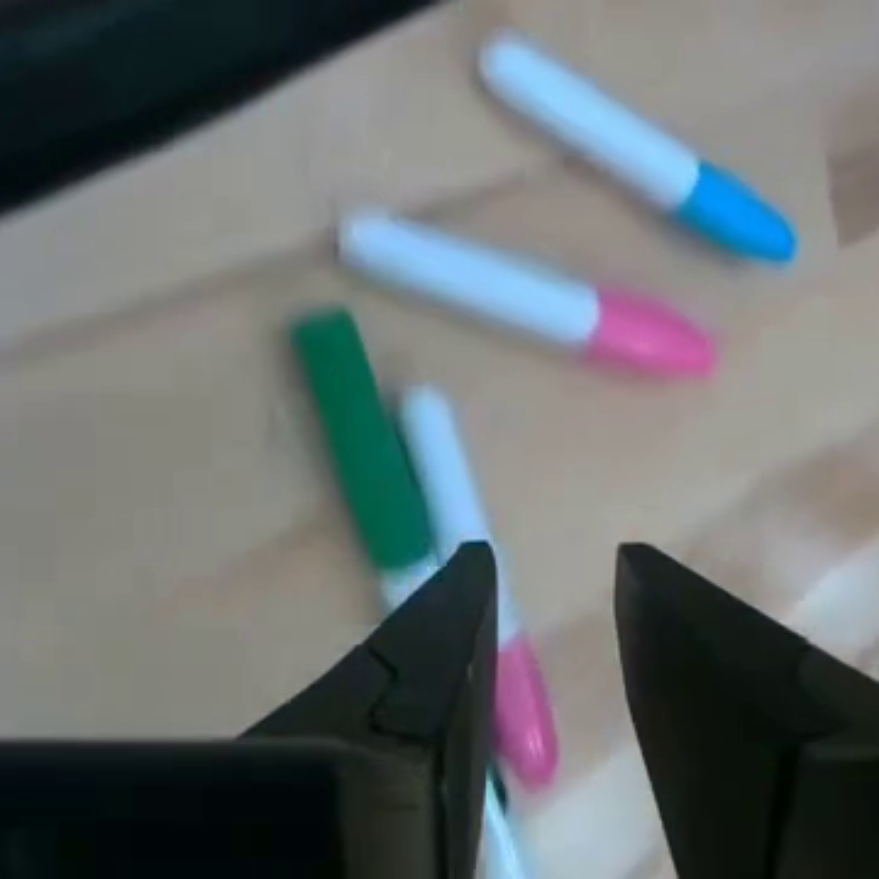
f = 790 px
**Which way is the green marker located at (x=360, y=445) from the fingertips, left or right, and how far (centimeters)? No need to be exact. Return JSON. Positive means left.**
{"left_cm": 3}

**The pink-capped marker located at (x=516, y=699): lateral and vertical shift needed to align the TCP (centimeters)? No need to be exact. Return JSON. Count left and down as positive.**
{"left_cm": 1, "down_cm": 5}

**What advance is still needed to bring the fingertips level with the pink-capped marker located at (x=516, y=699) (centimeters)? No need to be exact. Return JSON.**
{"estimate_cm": 4}

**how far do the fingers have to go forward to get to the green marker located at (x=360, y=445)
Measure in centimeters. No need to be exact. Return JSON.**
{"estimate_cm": 3}

